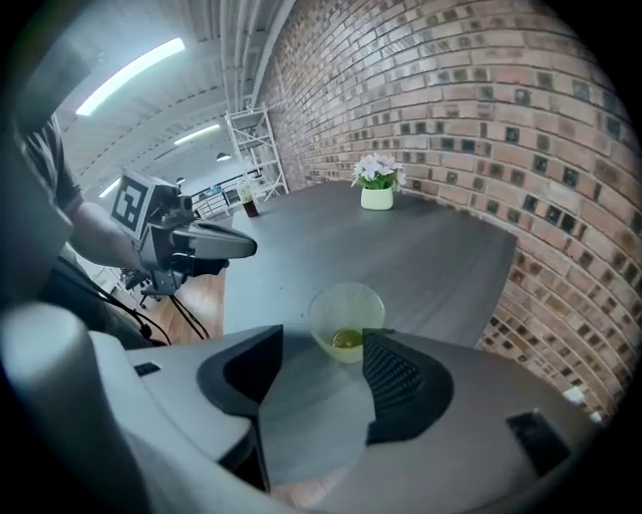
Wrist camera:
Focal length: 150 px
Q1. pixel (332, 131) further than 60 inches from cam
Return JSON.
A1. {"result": false}

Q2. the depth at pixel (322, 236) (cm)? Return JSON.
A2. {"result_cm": 46.4}

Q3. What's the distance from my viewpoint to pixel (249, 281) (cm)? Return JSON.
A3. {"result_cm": 35.7}

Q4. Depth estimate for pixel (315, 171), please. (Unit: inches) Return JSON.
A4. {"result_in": 54.2}

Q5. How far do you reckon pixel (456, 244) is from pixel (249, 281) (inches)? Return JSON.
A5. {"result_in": 21.4}

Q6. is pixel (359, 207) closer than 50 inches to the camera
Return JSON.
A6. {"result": true}

